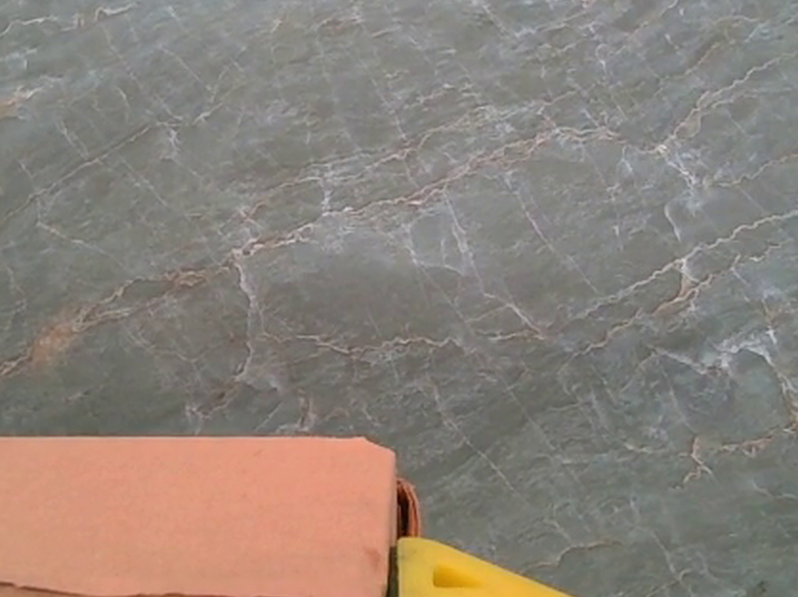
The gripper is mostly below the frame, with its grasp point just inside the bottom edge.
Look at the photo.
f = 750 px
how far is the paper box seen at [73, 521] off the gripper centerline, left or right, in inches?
left 1.6
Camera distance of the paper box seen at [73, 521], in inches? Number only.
3.7
